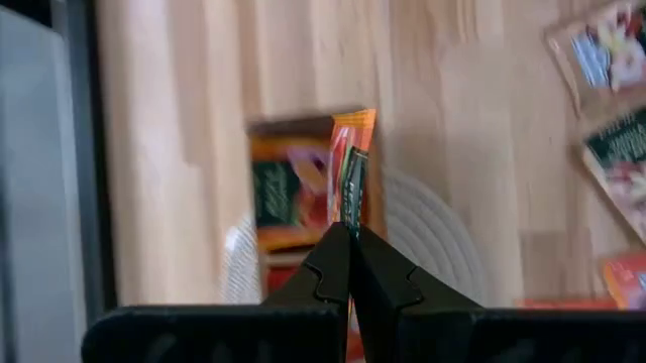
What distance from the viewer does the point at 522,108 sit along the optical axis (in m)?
0.224

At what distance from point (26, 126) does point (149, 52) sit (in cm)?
14.2

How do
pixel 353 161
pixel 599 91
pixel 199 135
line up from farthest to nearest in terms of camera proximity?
1. pixel 199 135
2. pixel 599 91
3. pixel 353 161

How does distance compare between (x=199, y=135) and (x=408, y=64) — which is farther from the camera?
(x=199, y=135)

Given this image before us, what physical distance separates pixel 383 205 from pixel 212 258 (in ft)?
0.473

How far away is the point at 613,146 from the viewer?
21.2cm

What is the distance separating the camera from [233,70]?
26.1cm

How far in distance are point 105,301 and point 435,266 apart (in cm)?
26.8

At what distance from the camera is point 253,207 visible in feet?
0.637

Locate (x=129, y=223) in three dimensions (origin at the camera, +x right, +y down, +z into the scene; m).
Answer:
(-0.167, 0.034, 0.277)

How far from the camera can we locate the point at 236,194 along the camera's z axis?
26.1 centimetres

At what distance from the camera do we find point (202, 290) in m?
0.266

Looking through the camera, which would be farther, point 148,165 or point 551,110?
point 148,165

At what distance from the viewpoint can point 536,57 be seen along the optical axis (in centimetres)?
22.2

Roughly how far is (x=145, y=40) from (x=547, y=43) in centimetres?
31.0

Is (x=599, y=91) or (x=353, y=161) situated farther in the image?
(x=599, y=91)

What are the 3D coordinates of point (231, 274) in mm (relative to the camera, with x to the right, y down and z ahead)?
(-73, 71, 255)

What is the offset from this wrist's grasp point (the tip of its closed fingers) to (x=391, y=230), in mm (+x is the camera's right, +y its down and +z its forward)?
(37, 14, 124)

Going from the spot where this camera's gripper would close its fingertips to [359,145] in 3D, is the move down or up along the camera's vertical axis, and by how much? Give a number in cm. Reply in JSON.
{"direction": "up", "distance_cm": 3.1}

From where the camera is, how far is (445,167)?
0.764 feet

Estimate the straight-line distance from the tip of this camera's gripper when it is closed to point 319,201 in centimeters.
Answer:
9.1

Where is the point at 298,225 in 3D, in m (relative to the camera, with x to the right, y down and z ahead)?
(-0.016, 0.025, 0.197)

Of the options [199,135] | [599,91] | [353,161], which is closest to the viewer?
[353,161]

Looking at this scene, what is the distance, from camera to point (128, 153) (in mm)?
278

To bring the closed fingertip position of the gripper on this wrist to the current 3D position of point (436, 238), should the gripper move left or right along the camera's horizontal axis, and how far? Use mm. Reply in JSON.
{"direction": "right", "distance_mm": 68}

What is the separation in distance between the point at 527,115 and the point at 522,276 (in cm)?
11.1
